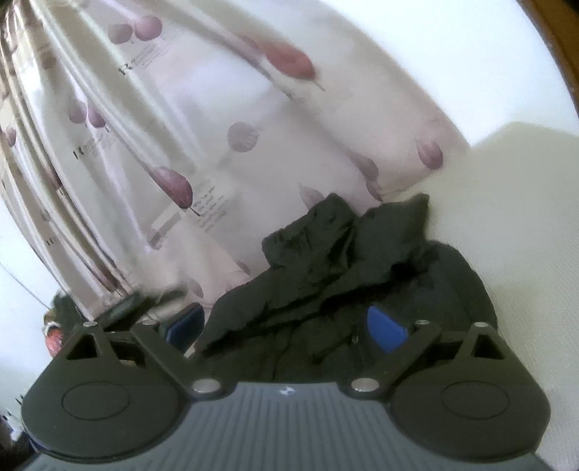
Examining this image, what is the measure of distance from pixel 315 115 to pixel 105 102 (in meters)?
0.581

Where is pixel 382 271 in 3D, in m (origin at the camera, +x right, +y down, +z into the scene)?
(0.117, 0.036, 0.315)

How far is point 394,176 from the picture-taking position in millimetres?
548

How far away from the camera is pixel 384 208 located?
1.606 ft

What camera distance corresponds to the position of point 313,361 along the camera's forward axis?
298 millimetres

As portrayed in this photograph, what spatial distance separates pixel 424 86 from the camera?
459mm

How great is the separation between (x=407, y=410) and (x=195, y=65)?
71.9 cm

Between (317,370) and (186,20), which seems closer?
(317,370)

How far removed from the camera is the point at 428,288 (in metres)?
0.257

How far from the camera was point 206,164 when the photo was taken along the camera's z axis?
2.086 ft

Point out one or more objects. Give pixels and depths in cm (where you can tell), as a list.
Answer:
- pale curtain [216, 145]: 62.3 cm
- garment [362, 261]

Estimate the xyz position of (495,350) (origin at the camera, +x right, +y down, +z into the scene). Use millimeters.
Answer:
(68, 35, 63)

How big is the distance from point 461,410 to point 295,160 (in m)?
0.613

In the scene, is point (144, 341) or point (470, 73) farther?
point (470, 73)

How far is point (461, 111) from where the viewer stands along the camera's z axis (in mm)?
457

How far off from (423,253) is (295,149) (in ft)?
1.321

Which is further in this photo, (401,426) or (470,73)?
(470,73)

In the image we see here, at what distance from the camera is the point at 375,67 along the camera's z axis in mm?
458
